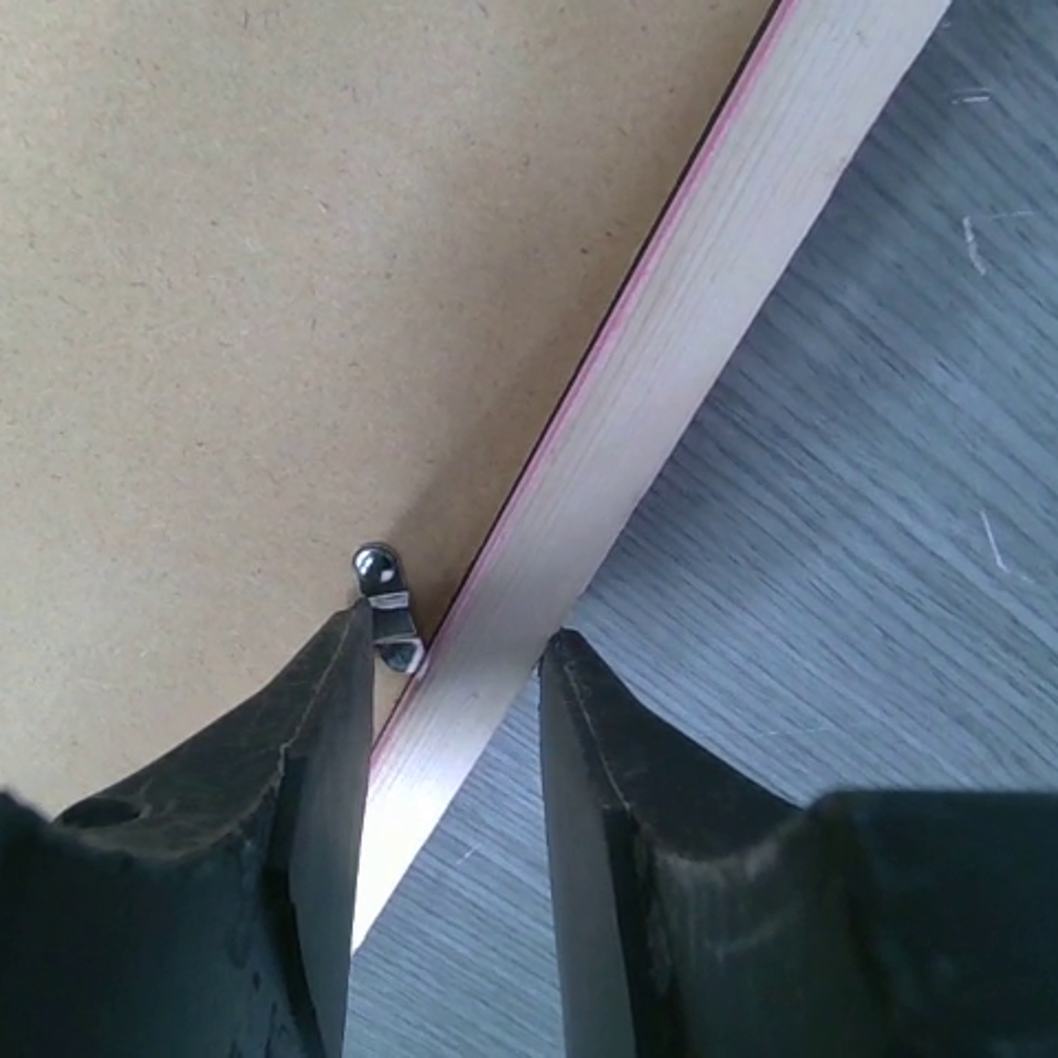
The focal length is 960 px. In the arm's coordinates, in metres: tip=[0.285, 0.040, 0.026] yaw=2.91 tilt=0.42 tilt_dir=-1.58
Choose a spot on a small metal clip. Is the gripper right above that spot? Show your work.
Small metal clip: pixel (378, 563)
Spot straight below the gripper: (457, 639)
Gap right in the image ≈ -0.013 m
Gap up in the image ≈ 0.011 m
Image right, in the arm's axes = (cos(yaw), sin(yaw)) = (cos(2.91), sin(2.91)) = (-0.973, 0.230)
Image up, in the arm's axes = (-sin(yaw), cos(yaw)) = (-0.230, -0.973)
Move = gap right × image right + gap up × image up = -0.013 × (-0.973, 0.230) + 0.011 × (-0.230, -0.973) = (0.010, -0.014) m
Target = tip + move = (0.285, 0.040) + (0.010, -0.014) = (0.295, 0.026) m
Length of the move = √(0.010² + (-0.014)²) = 0.017 m
Lined up (within 0.02 m)? 0.017 < 0.02, so yes
